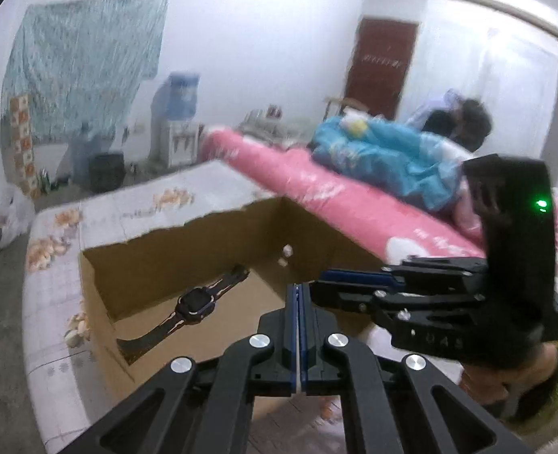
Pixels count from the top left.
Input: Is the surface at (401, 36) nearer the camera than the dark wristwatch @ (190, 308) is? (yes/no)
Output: No
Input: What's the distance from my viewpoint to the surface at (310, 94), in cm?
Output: In camera coordinates, the surface at (310, 94) has a depth of 248 centimetres.
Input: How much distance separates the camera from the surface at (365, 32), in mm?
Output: Relative to the camera, the surface at (365, 32) sits at a depth of 2197 millimetres.
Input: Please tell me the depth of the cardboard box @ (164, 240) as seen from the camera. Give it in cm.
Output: The camera sees the cardboard box @ (164, 240) at a depth of 26 centimetres.
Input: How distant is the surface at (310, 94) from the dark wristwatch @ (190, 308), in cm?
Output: Straight-line distance, the dark wristwatch @ (190, 308) to the surface at (310, 94): 274 centimetres.
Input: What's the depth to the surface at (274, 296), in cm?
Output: The surface at (274, 296) sits 34 centimetres from the camera.
